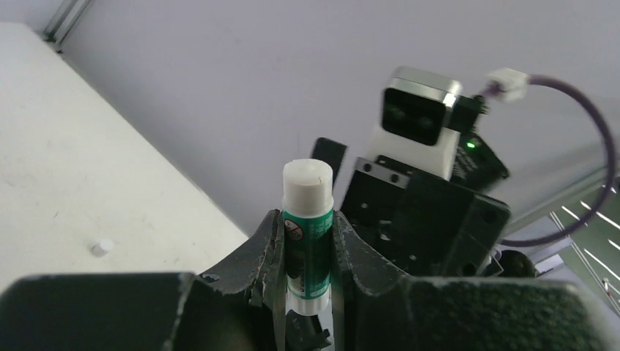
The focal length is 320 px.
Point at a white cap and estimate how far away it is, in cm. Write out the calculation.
Pixel: (308, 173)
Edges: (308, 159), (308, 216)
Apparent size = 216 − 159 = 57 px
Physical size ≈ 2.1 cm
Depth = focal length × physical size ÷ apparent size = 320 × 2.1 ÷ 57 = 11.8 cm
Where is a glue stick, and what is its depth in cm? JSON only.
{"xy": [306, 200], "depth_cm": 11.2}
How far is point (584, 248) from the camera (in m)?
3.382
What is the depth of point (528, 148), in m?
0.681
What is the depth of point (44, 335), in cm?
3.0
